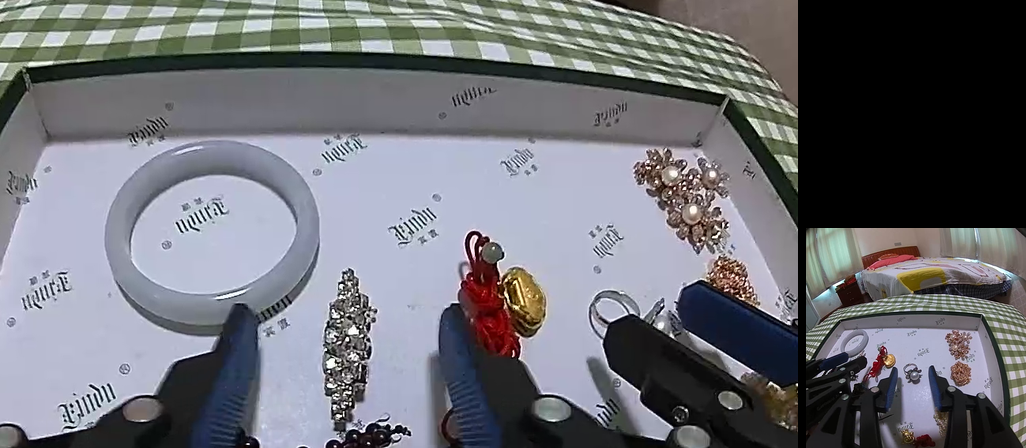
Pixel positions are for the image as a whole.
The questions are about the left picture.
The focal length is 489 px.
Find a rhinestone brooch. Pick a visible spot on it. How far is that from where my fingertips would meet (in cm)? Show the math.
Where the fingertips would meet: pixel (348, 324), depth: about 13.1 cm
Rhinestone brooch: pixel (347, 347), depth: about 13.3 cm
Ahead = object depth - fingertip depth = 13.3 - 13.1 = 0.2 cm
Right of the fingertips: about 0.0 cm
Down from the fingertips: about 0.8 cm
Total distance = sqrt(ahead^2 + right^2 + down^2) = sqrt(0.2^2 + 0.0^2 + 0.8^2) = 0.8 cm
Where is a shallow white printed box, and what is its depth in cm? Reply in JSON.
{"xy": [34, 130], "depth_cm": 16.1}
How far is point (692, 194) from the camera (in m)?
0.175
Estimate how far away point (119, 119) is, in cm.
17.2
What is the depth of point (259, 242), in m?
0.154
